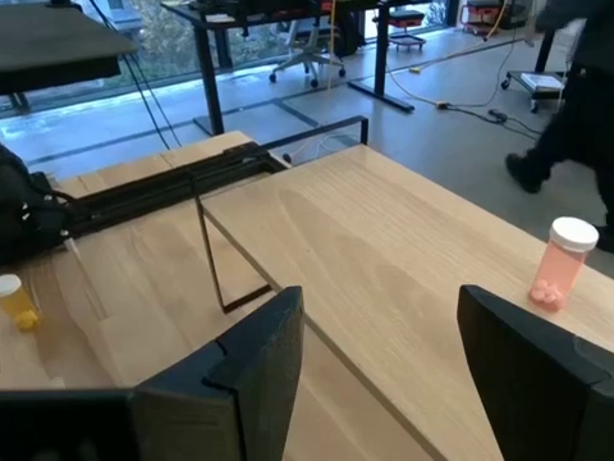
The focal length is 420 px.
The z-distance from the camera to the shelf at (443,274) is 31 cm.
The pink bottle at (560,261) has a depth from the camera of 26 cm.
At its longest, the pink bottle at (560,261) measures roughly 7 cm.
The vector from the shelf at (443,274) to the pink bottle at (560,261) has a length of 8 cm.
